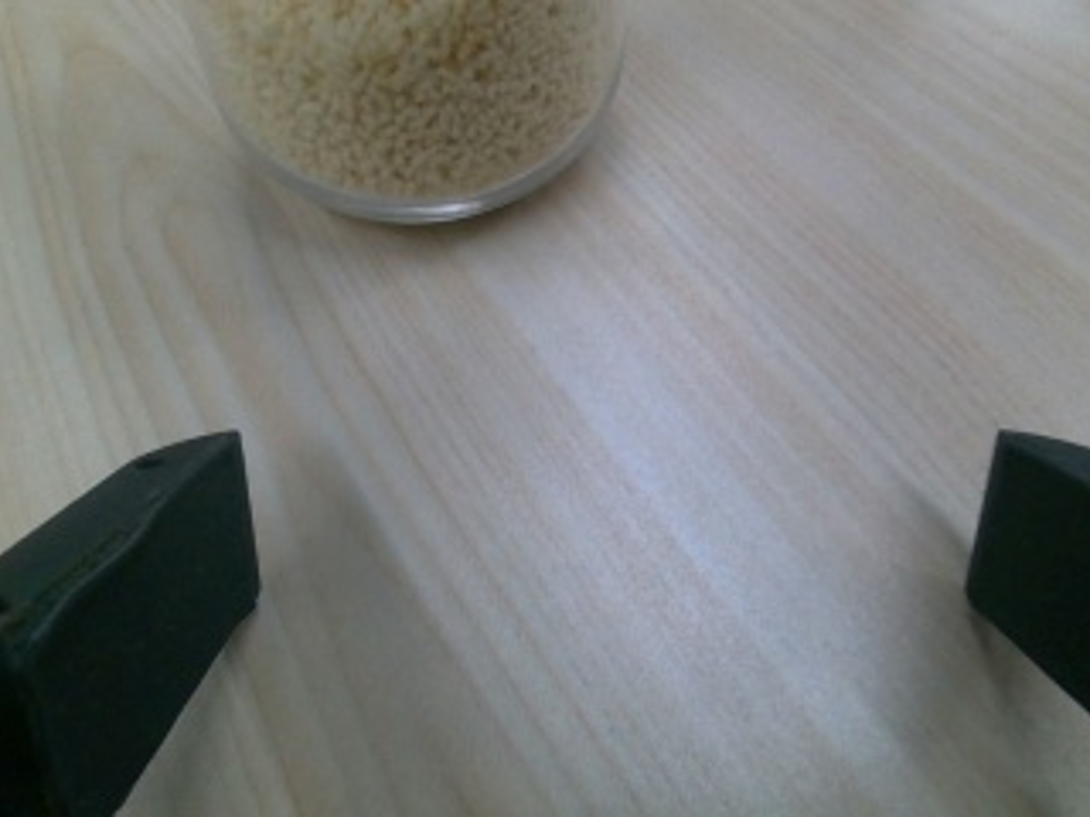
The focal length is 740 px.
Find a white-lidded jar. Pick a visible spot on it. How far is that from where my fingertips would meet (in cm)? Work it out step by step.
Where the fingertips would meet: at (602, 451), depth ≈ 11.2 cm
White-lidded jar: at (417, 107), depth ≈ 13.7 cm
Ahead = object depth − fingertip depth = 13.7 − 11.2 = 2.5 cm
Right of the fingertips ≈ -3.2 cm
Down from the fingertips ≈ -6.2 cm
Straight-line distance = √(ahead² + right² + down²) = √(2.5² + (-3.2)² + (-6.2)²) = 7.4 cm
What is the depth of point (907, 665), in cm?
12.5
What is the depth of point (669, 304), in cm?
16.0
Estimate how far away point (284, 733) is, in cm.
11.9
